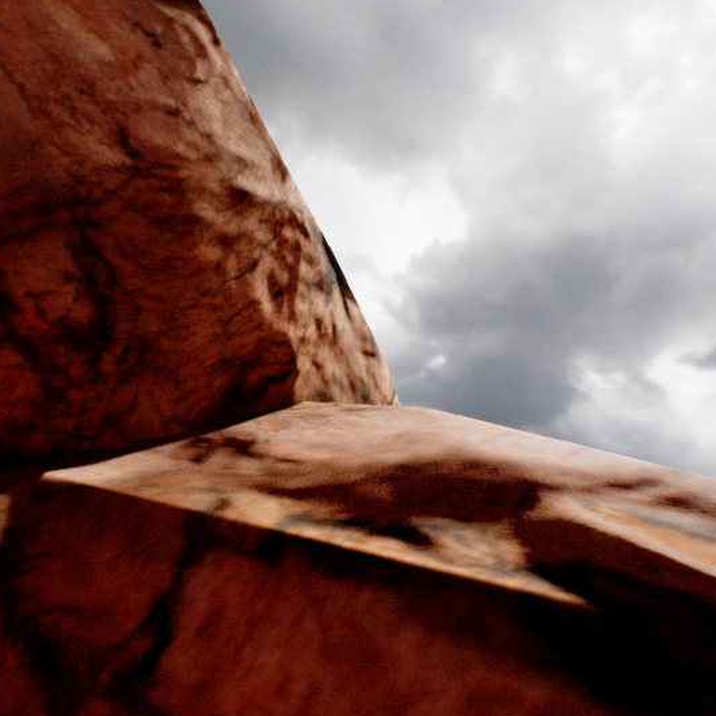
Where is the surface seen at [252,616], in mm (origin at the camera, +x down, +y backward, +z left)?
(1662, -2876, 691)

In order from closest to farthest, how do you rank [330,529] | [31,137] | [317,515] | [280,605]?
1. [280,605]
2. [330,529]
3. [317,515]
4. [31,137]

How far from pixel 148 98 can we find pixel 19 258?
9.36 feet

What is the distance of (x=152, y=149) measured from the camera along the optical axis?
5.54 metres

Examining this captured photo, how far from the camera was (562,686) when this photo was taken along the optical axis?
85.6 inches

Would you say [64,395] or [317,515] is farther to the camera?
[64,395]

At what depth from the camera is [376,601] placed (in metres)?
2.68

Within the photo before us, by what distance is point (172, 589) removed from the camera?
10.5 feet

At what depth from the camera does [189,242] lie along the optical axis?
586 centimetres

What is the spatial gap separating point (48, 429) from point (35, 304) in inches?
62.4

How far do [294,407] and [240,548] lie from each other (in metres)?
3.79

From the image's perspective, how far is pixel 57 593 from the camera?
336cm

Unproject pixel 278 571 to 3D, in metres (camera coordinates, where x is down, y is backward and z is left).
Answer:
(1.44, -3.02, 0.55)

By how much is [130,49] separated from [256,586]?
277 inches

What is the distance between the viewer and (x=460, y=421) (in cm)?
581

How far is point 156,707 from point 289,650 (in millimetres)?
907

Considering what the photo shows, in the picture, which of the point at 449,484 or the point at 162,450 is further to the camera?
the point at 162,450

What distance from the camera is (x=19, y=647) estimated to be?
3059 mm

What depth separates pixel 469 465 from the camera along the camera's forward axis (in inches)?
168

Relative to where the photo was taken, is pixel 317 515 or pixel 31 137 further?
pixel 31 137

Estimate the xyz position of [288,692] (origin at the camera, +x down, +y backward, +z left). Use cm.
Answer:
(186, -253, 40)

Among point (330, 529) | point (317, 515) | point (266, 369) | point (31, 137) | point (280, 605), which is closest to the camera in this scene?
point (280, 605)

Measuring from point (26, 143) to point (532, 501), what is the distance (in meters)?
6.33
